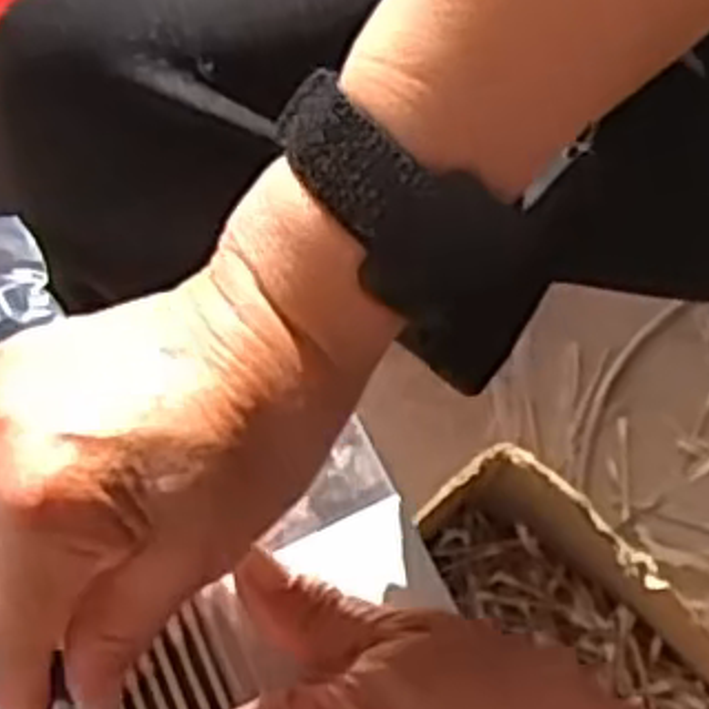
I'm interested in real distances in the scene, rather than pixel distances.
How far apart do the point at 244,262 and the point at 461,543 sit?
0.49 m

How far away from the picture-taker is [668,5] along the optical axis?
0.29 metres

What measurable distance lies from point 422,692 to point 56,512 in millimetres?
99

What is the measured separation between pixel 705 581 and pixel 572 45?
1.955 ft

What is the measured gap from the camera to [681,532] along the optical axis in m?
0.82

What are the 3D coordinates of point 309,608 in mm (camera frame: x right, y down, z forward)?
(-12, 65, 335)

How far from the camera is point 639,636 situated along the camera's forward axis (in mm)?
715

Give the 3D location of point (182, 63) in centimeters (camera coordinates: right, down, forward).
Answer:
(-5.1, -8.6, 37.5)

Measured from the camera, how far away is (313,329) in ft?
0.98

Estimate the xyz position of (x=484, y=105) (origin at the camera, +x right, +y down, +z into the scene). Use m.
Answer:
(0.029, -0.056, 0.287)

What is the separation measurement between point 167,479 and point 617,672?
47.9cm

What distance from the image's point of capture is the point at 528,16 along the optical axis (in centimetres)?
27.9

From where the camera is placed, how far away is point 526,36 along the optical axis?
28.1 centimetres

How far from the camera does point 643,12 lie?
285 mm

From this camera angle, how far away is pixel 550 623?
2.419 feet

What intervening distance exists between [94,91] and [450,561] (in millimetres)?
453

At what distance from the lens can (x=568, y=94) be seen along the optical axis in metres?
0.29

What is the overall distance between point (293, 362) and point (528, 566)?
48.4 cm
